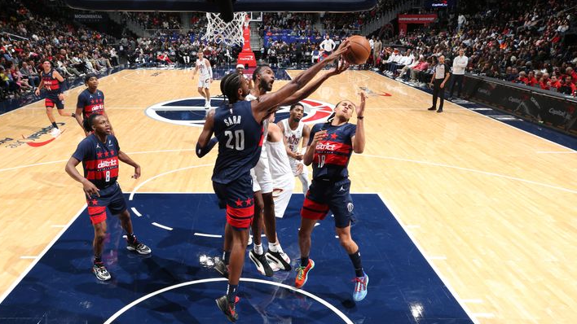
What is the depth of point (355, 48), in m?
3.531
